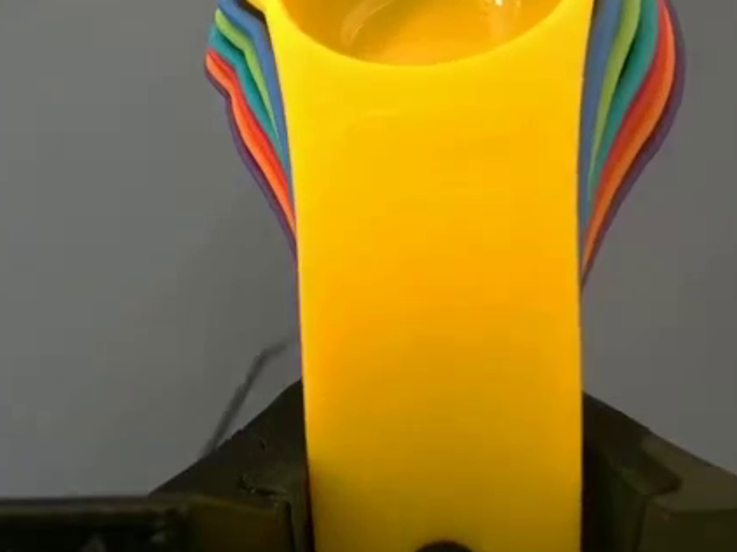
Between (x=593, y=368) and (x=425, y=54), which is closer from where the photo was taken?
(x=425, y=54)

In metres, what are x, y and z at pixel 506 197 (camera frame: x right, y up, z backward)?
(0.016, 0.009, -0.065)

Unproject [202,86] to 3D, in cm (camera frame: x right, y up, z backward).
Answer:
(-8.8, 10.1, -30.2)

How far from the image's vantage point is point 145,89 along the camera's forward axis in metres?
0.30

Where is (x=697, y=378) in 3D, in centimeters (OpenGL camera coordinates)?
(16.2, -5.1, -27.3)

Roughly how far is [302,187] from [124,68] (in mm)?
281

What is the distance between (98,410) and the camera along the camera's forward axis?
0.24 metres

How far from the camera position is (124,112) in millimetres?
292

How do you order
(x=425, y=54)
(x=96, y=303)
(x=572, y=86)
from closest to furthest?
(x=572, y=86)
(x=425, y=54)
(x=96, y=303)

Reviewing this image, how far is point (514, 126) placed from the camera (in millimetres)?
65

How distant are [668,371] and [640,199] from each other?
0.308ft

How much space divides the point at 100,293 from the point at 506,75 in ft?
0.79

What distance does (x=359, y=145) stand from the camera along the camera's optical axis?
0.07 metres

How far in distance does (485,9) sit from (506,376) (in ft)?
0.18

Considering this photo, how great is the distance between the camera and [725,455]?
0.858 feet

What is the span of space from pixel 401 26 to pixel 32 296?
0.775ft

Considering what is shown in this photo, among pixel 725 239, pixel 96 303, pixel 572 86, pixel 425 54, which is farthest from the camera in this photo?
pixel 725 239

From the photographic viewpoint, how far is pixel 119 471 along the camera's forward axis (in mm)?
237

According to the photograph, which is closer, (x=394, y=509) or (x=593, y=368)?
(x=394, y=509)

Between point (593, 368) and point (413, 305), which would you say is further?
point (593, 368)

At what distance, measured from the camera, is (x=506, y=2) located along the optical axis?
0.08 m

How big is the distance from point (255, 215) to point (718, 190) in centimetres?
25.3

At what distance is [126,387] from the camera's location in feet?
0.81
